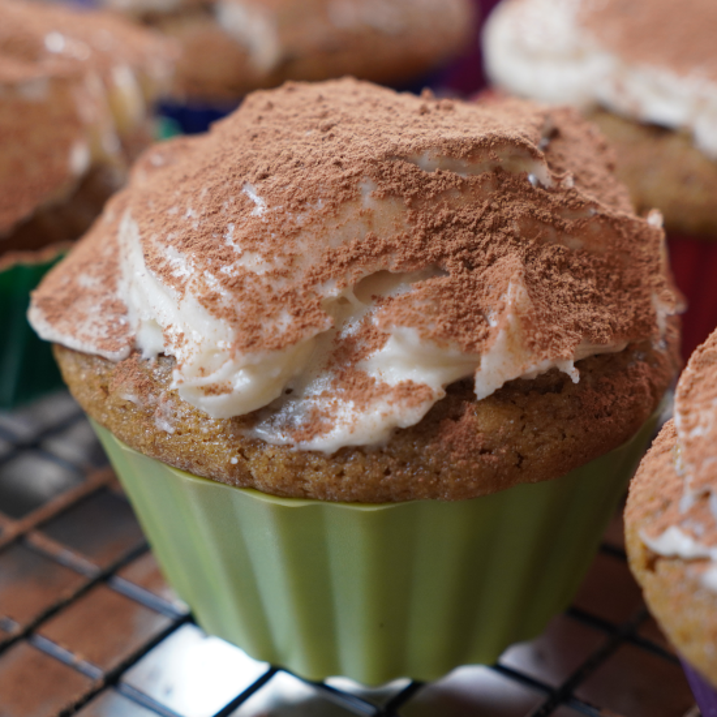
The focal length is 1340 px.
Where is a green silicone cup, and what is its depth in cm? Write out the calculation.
Pixel: (373, 563)
Endpoints: (162, 563), (588, 563)
Span in the image = 588 - 162 = 426 px
Physical span ≈ 5.5 cm
Distance from the camera = focal length * physical span / span in the image = 1340 * 5.5 / 426 = 17.3 cm
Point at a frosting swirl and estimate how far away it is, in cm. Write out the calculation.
Pixel: (364, 257)
Endpoints: (35, 293), (661, 231)
Span in the image = sqrt((661 - 35)^2 + (293 - 231)^2) = 629 px
Physical span ≈ 7.6 cm
Distance from the camera = focal length * physical span / span in the image = 1340 * 7.6 / 629 = 16.2 cm
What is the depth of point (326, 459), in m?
0.158
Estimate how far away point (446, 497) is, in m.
0.158
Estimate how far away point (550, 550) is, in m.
0.177
